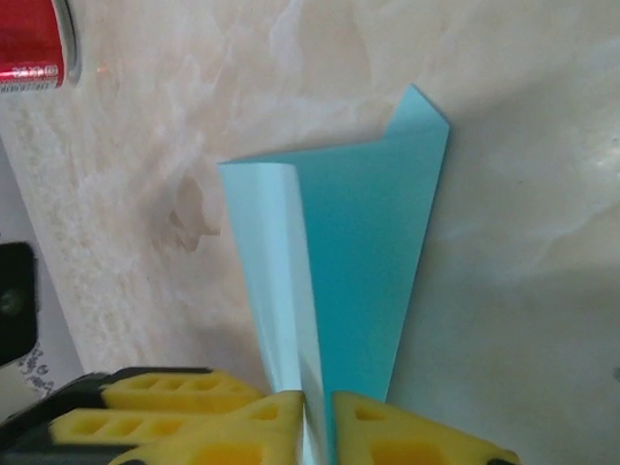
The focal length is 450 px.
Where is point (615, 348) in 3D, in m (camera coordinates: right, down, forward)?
(0.049, 0.018, 0.070)

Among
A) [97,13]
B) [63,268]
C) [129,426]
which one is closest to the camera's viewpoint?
[129,426]

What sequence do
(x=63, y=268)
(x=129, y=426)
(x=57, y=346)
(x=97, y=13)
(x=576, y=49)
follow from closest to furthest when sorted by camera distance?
(x=576, y=49)
(x=129, y=426)
(x=97, y=13)
(x=63, y=268)
(x=57, y=346)

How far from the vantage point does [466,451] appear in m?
0.065

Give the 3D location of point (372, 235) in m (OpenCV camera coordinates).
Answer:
(0.013, 0.001, 0.097)

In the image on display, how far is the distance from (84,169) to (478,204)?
0.933 feet

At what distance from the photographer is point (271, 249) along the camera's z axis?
131 mm

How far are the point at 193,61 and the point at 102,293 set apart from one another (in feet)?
0.895

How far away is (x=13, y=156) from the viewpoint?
558 mm

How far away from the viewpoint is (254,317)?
0.162 meters

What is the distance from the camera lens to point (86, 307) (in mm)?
445

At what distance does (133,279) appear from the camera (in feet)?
0.913

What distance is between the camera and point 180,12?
0.147m

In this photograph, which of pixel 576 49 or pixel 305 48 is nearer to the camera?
pixel 576 49

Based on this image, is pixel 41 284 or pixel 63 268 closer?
pixel 63 268

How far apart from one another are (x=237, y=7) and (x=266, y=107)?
2.8cm

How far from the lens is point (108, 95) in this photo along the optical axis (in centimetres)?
22.3

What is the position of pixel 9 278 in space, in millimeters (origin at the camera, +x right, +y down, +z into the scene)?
(-104, 16, 156)

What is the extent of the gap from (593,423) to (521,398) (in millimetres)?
13

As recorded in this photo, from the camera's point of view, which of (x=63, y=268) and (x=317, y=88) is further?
(x=63, y=268)

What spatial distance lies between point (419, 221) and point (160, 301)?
0.193 m

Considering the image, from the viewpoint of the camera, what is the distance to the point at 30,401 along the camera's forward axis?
0.555 ft

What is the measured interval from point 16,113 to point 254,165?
1.436 feet
